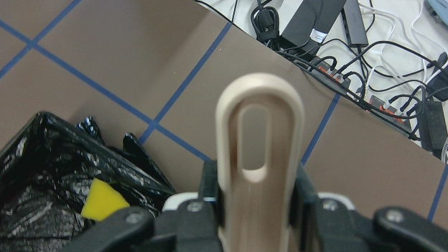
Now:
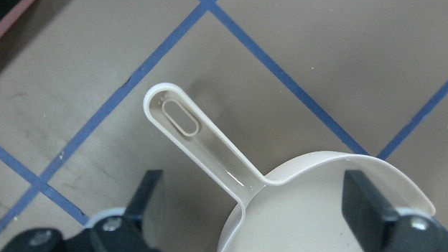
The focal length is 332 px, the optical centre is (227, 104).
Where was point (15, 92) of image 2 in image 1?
out of view
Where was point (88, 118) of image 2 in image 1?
out of view
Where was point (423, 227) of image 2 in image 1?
on the gripper
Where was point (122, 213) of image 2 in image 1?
on the gripper
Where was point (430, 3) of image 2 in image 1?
[399, 191]
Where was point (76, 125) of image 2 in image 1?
out of view
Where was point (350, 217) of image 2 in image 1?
on the gripper
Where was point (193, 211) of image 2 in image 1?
out of view
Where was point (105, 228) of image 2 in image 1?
on the gripper
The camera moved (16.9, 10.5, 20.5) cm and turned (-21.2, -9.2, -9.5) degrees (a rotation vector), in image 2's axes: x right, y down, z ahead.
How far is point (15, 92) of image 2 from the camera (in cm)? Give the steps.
In image 1: out of view, so can't triangulate
Depth by eye ≈ 31.4 cm
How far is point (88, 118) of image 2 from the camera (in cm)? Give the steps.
In image 1: out of view, so can't triangulate
Depth by eye ≈ 31.6 cm
